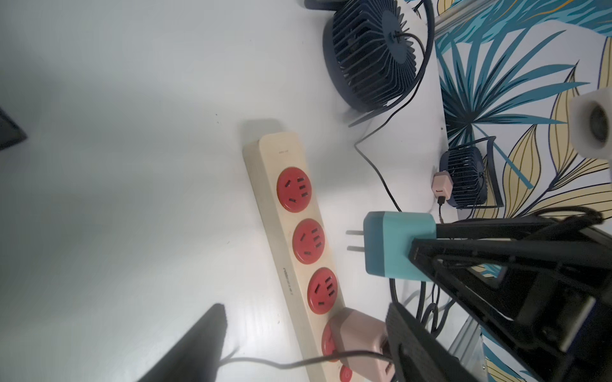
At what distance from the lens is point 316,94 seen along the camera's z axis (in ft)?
0.84

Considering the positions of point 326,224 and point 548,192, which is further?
point 548,192

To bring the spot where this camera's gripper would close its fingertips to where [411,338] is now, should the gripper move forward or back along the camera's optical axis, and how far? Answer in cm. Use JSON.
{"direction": "back", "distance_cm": 2.2}

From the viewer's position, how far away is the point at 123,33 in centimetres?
14.2

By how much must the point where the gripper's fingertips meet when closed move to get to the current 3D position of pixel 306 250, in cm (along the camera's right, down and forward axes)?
(0.1, -0.2, 8.9)

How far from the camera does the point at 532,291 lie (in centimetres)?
11.4

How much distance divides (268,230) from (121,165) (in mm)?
110

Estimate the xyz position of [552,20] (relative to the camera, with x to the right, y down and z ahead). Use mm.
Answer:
(529, -340, 457)

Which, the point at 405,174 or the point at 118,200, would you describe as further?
the point at 405,174

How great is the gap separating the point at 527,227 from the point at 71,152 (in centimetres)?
27.3

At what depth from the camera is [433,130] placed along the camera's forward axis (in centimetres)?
50.8

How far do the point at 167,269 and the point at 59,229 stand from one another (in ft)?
0.19

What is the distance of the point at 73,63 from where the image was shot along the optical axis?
0.410ft

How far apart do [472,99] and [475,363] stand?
627mm

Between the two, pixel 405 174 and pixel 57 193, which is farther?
pixel 405 174

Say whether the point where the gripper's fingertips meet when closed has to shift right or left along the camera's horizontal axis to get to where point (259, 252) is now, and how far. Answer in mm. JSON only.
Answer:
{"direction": "left", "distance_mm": 41}

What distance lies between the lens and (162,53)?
0.511 ft

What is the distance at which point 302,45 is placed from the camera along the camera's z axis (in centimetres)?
25.0

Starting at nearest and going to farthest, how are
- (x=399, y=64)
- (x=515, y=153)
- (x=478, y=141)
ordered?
(x=399, y=64)
(x=515, y=153)
(x=478, y=141)

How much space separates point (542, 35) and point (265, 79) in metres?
0.65

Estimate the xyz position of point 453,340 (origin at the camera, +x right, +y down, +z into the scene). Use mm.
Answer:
(317, 301, 455)

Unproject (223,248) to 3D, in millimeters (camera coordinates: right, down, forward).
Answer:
(-64, 44, 169)

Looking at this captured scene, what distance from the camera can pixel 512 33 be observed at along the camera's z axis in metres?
0.50

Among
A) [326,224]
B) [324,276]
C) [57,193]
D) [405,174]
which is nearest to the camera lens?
[57,193]

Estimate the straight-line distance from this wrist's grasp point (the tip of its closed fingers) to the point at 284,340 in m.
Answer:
0.13

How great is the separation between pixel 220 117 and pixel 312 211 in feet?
0.36

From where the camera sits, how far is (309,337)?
188 mm
